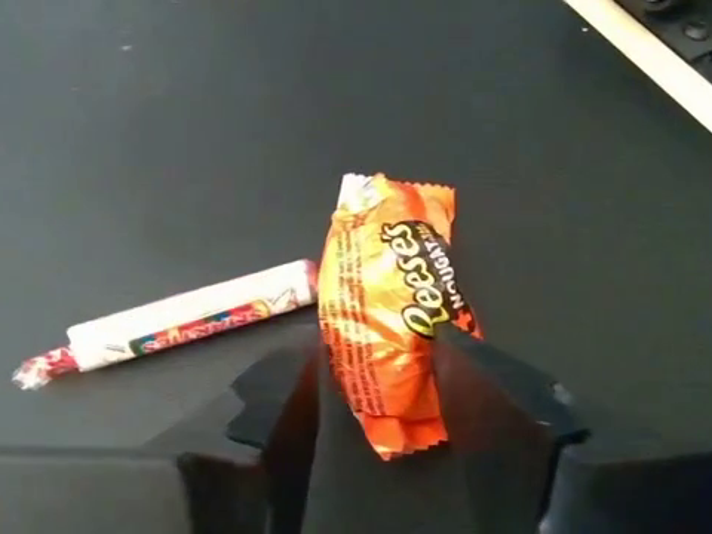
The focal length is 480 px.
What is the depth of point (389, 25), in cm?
18.1
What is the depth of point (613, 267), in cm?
13.6
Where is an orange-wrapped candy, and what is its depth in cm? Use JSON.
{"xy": [387, 303], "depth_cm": 10.9}
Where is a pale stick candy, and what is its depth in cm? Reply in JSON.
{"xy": [189, 325], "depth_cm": 12.7}
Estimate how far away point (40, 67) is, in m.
0.178
